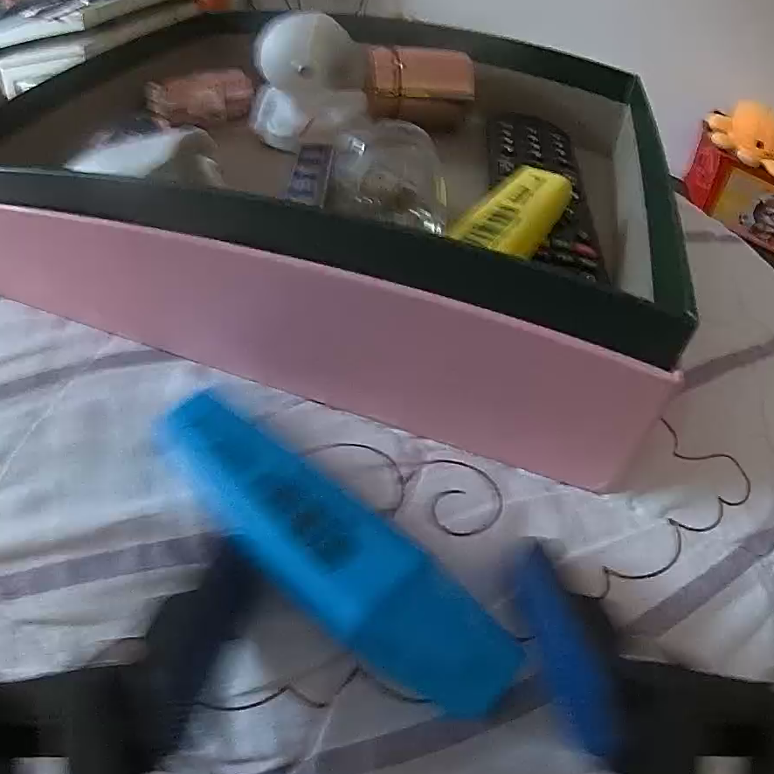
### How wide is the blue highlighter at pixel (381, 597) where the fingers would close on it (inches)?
1.0 inches

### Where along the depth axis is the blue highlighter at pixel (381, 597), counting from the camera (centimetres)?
Roughly 9.7 centimetres.

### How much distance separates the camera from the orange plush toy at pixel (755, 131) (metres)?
Close to 0.699 metres.

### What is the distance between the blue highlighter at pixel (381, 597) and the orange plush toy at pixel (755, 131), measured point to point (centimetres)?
Roughly 106.3 centimetres.

